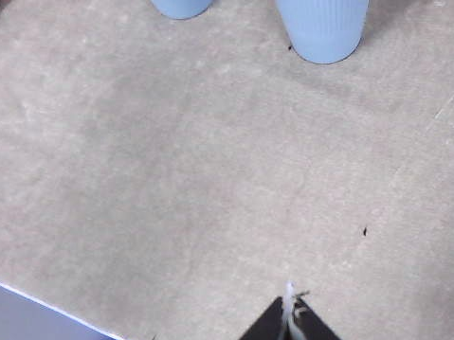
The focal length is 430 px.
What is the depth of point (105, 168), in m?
0.338
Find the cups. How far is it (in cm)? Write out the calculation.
Position in the image: (322, 28)
Edge pixels: (287, 32), (362, 32)
Apparent size = 362 − 287 = 75 px
Physical size ≈ 5.4 cm
Depth = focal length × physical size / apparent size = 430 × 5.4 / 75 = 31.0 cm
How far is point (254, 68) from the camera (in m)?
0.345
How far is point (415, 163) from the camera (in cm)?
30.4
